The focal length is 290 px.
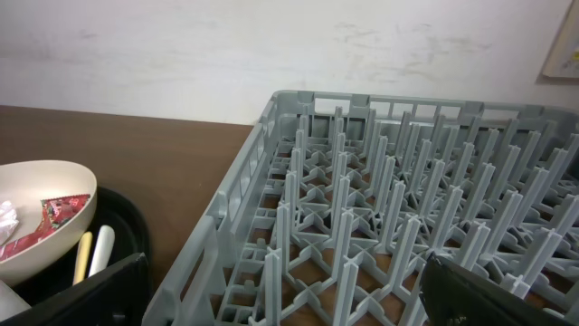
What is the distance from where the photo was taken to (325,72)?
1.864 feet

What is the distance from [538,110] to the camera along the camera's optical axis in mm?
471

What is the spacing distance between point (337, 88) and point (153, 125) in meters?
0.399

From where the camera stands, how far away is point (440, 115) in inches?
19.33

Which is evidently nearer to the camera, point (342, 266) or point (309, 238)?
point (342, 266)

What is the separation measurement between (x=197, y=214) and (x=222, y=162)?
136 millimetres

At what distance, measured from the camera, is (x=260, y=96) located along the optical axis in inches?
24.01

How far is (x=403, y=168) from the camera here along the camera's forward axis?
0.467 meters

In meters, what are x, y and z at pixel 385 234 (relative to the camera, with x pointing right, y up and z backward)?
(0.107, -0.078, -0.316)

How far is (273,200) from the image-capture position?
39.5 cm

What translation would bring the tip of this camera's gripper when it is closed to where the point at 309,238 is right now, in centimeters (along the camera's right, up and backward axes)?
(2.6, -5.0, -22.9)

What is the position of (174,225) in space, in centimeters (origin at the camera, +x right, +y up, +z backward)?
(-14.0, -7.9, -36.3)

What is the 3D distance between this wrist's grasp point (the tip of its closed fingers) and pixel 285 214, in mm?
169

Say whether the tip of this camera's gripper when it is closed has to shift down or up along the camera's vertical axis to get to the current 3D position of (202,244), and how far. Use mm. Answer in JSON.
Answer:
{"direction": "down", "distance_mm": 23}

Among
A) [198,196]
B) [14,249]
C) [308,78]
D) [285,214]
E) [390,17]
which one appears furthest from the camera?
[308,78]

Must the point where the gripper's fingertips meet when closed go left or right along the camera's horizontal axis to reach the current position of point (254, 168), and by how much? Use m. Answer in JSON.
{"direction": "left", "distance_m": 0.037}

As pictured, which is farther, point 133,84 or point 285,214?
point 133,84

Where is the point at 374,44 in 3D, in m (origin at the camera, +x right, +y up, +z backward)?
(0.159, 0.213, -0.531)

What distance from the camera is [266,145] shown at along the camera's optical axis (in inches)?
16.01

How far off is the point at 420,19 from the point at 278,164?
13.79 inches

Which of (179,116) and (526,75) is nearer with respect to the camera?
(526,75)

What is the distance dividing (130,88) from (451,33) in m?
0.651

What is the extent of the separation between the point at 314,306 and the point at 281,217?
3.30 inches

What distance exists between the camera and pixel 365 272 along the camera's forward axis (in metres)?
0.303

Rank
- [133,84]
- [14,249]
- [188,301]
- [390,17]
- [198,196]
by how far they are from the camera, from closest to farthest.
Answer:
[188,301]
[14,249]
[198,196]
[390,17]
[133,84]

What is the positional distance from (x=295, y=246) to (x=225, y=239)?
3.70 inches

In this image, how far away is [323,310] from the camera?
0.255m
